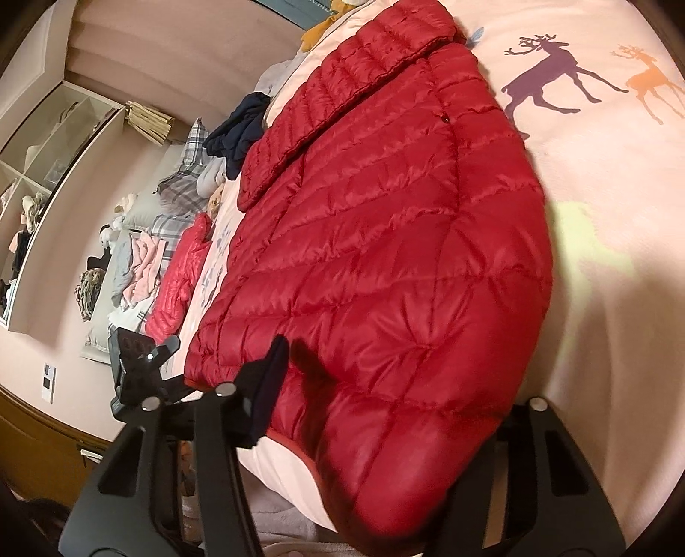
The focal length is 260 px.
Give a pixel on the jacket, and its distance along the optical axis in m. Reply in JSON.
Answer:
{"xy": [385, 240], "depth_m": 0.114}

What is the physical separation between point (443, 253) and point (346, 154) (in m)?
0.143

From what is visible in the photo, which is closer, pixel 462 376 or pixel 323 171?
pixel 462 376

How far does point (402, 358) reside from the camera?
0.079 m

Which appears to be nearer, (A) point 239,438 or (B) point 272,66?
(A) point 239,438

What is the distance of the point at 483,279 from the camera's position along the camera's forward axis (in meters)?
0.070

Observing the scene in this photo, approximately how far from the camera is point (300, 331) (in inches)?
4.85

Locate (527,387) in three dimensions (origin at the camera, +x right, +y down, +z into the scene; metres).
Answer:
(0.065, 0.041, 0.069)

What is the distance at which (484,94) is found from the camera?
11.2 cm

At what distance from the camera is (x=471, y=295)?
70 millimetres

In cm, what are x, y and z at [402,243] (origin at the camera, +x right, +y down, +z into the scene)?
(2.4, -1.2, 10.3)

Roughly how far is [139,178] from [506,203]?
6.712ft

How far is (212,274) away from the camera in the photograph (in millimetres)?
596

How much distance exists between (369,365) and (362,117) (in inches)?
7.93

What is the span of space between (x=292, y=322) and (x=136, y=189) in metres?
1.917

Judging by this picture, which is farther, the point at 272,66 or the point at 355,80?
the point at 272,66

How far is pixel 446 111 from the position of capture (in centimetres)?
12.9

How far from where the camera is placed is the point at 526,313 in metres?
0.060
